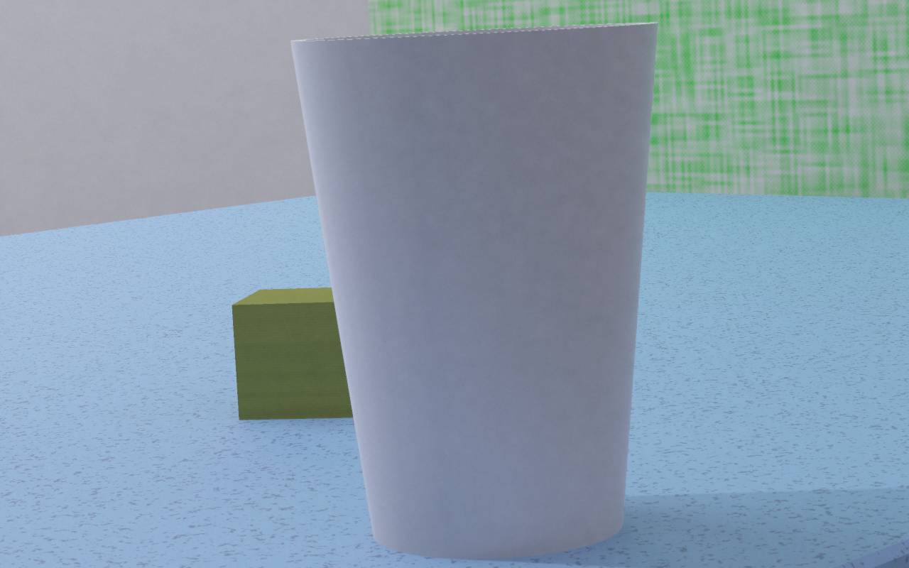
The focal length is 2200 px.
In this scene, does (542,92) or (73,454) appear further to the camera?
(73,454)

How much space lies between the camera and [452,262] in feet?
1.379

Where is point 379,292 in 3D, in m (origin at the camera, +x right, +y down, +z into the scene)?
(-0.015, 0.002, 0.429)

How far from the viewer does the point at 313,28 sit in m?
3.108

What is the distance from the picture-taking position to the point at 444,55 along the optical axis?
411 mm

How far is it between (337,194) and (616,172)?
0.180 feet

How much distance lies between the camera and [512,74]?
412 mm

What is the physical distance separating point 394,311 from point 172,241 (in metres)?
0.685

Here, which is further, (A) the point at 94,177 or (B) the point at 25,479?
(A) the point at 94,177

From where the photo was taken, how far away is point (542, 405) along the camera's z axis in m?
0.428

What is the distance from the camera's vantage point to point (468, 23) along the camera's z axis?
1.328m

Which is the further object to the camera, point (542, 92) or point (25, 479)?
point (25, 479)

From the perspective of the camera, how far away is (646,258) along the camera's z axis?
926 mm

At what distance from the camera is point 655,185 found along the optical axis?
4.089 ft

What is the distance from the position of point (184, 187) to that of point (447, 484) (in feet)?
8.954

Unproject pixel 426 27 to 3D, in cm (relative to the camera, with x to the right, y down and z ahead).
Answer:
(-1.7, -15.8, 135.2)

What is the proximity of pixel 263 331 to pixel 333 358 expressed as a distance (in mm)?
20
